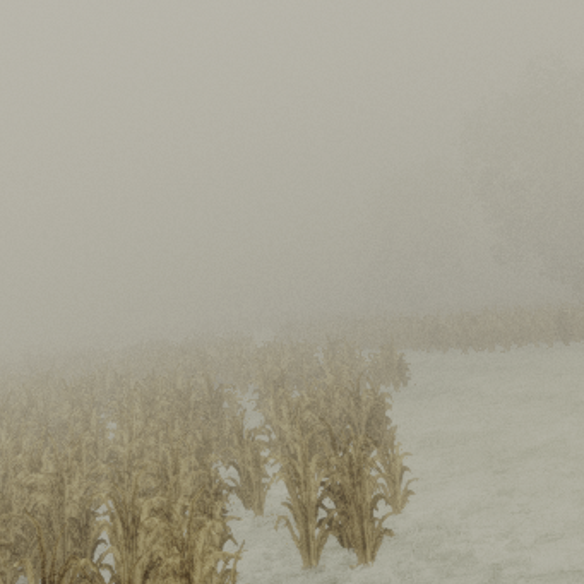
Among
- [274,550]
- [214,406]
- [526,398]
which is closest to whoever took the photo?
[274,550]

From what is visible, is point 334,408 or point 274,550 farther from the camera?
point 334,408

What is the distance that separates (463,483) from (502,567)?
3217 mm

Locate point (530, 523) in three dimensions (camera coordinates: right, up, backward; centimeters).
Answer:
(377, -355, -984)

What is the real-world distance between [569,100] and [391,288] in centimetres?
2934

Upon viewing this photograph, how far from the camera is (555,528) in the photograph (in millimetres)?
9599

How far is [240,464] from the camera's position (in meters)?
11.0

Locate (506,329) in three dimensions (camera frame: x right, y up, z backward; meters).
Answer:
(10.12, -1.51, -27.43)

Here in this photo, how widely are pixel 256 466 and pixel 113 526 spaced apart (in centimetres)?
413

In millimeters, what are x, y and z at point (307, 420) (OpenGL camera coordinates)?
(284, -2554, -12230)

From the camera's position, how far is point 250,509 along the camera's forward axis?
11112mm

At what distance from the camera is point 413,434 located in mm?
15471

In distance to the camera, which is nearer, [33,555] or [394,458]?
[33,555]

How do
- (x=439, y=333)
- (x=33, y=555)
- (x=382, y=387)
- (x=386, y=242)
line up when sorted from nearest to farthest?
(x=33, y=555)
(x=382, y=387)
(x=439, y=333)
(x=386, y=242)

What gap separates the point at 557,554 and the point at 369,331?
25817 millimetres

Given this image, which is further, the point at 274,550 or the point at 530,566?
the point at 274,550

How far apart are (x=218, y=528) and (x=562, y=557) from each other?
191 inches

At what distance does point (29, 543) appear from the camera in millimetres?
8430

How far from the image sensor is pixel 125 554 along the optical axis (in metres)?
6.70

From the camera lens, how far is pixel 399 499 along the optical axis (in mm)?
10277

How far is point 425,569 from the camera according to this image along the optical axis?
341 inches

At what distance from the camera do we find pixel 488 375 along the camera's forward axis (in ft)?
73.2
